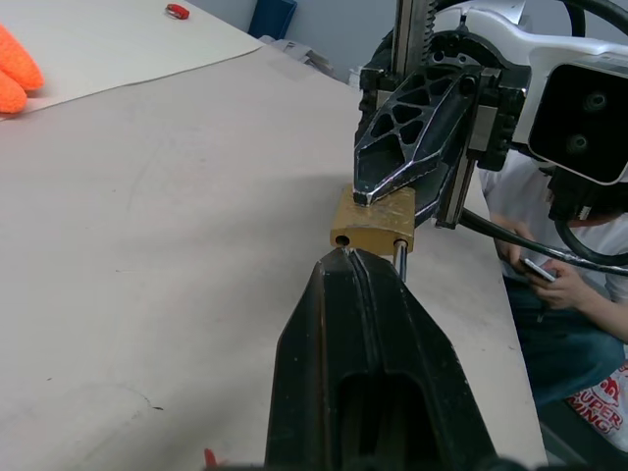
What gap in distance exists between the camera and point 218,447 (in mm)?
155

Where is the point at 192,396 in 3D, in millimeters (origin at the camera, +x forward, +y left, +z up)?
(166, 52, -69)

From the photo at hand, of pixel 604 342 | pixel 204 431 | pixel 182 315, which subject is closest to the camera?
pixel 204 431

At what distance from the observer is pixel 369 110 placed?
0.167 meters

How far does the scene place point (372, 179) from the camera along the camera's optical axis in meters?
0.119

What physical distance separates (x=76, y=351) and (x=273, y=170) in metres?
0.228

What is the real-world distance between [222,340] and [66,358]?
0.219ft

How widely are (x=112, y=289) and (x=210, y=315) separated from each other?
0.050m

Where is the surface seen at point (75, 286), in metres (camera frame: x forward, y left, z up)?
(0.185, 0.115, -0.024)

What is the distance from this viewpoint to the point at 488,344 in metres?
0.272

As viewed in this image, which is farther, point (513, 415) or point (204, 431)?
point (513, 415)

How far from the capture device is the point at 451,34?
0.152 m

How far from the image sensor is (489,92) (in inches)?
5.52

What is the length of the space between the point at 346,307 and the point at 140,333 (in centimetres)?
14.5

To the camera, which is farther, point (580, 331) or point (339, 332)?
point (580, 331)

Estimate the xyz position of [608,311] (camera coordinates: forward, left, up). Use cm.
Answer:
(83.3, -63.7, -16.2)

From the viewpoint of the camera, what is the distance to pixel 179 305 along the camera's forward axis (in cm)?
20.0

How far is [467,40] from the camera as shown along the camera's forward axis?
152 millimetres

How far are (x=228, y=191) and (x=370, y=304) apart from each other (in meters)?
0.246

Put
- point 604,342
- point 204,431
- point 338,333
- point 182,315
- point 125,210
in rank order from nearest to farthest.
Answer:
1. point 338,333
2. point 204,431
3. point 182,315
4. point 125,210
5. point 604,342

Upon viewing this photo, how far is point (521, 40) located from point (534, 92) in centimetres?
2.3

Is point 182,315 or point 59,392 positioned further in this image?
point 182,315

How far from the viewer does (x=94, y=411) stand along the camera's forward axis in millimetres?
147
